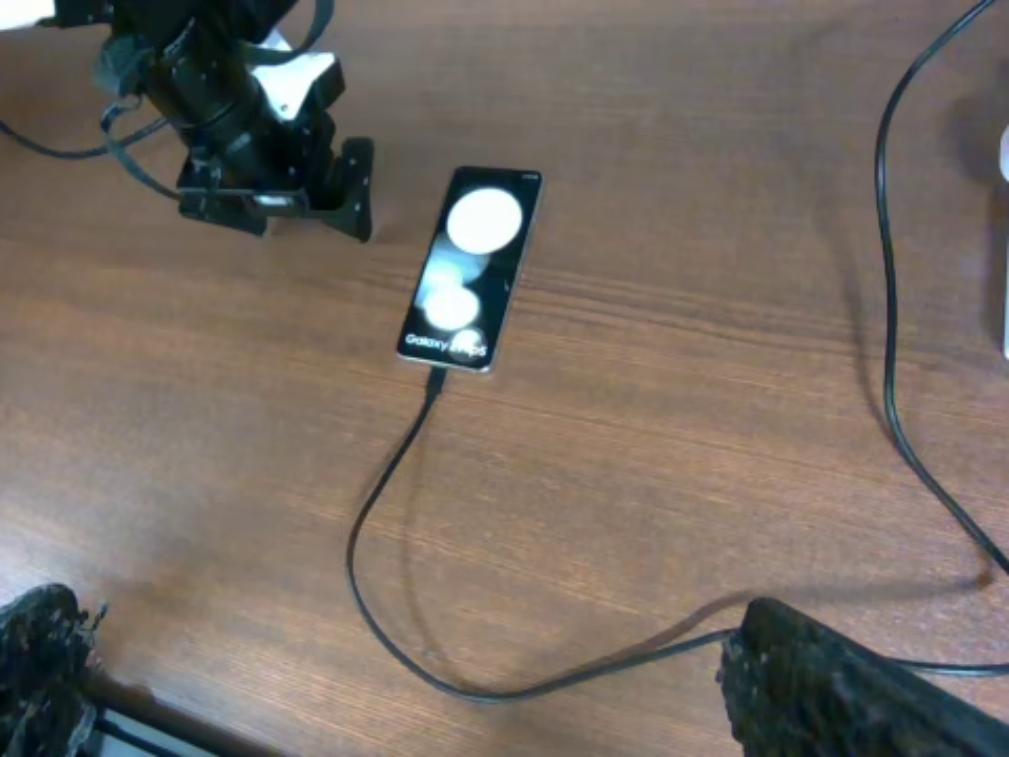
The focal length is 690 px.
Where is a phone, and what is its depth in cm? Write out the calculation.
Pixel: (484, 230)
Edges: (430, 253), (515, 278)
Size in pixels = sqrt((515 - 430)^2 + (278 - 253)^2) = 89 px
Actual size ≈ 6.8 cm
Distance from the camera = focal length * actual size / size in pixels = 690 * 6.8 / 89 = 52.7 cm
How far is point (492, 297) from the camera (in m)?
0.483
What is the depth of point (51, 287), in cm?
61.7
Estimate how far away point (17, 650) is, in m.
0.080
